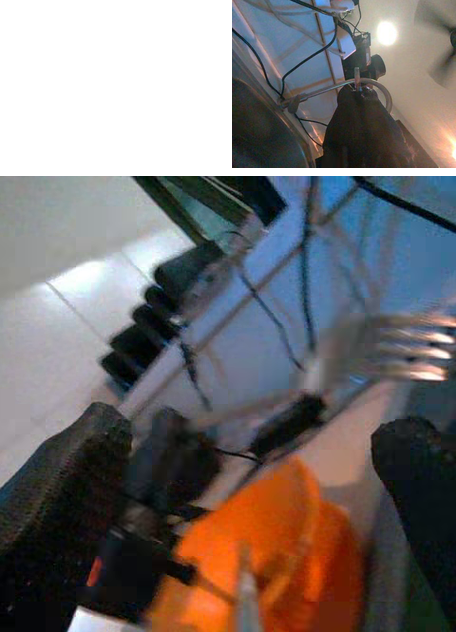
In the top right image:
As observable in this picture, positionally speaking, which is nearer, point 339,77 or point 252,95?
point 252,95

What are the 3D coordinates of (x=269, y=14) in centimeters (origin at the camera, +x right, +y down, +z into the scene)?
(-17.2, -16.1, 32.4)

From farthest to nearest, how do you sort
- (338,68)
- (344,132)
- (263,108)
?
1. (338,68)
2. (263,108)
3. (344,132)

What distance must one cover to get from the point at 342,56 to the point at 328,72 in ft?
0.291

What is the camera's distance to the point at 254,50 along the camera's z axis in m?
0.345

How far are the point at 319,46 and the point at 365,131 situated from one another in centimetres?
38.2

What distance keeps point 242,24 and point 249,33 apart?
2.2 centimetres

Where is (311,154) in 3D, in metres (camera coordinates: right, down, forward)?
(-0.132, 0.282, 0.568)

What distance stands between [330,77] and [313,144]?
320mm

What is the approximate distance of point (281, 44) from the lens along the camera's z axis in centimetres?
37.9

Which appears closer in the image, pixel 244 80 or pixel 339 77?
pixel 244 80

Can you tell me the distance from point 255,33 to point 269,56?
2.62 inches

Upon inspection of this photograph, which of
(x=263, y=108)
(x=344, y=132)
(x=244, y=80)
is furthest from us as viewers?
(x=263, y=108)

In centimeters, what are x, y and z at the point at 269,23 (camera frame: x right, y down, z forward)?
(-18.0, -14.6, 33.6)

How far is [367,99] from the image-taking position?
3.01 inches

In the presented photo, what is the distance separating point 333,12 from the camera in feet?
1.143

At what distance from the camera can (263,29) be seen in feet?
1.122

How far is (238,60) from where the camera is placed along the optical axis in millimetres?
287

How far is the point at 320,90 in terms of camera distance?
1.457 feet

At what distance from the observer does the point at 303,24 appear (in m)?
0.356

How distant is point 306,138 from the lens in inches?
22.62

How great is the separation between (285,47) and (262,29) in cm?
6.7

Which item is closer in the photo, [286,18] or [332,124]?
[332,124]
